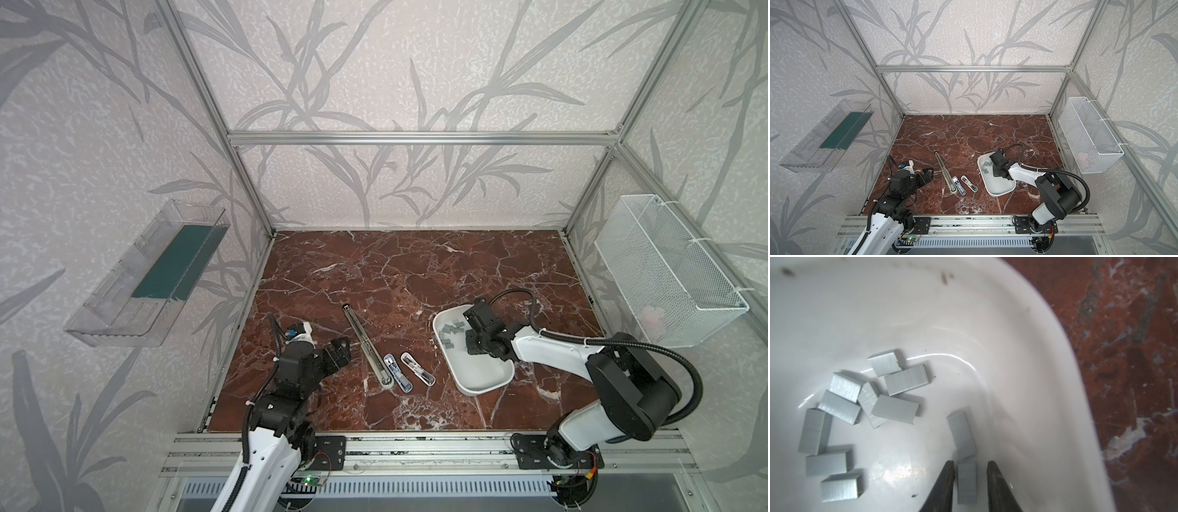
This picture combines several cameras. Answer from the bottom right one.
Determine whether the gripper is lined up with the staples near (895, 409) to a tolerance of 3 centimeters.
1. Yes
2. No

2. No

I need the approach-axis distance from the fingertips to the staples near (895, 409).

0.6 inches.

